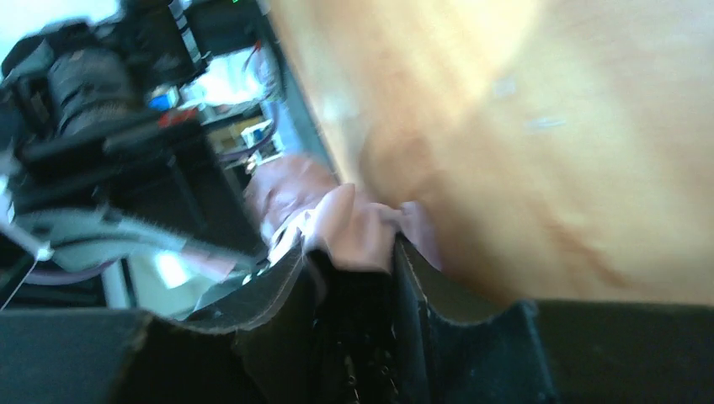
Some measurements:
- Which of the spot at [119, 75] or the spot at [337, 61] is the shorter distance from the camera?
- the spot at [337, 61]
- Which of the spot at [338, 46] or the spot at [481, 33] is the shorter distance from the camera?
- the spot at [481, 33]
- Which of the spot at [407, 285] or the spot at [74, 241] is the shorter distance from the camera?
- the spot at [407, 285]
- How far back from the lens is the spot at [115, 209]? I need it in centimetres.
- 17.9 cm
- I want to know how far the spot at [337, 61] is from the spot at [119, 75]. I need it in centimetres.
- 17.0 cm
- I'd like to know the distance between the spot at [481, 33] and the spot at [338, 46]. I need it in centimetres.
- 11.0 cm
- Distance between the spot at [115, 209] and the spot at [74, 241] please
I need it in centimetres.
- 3.5 cm
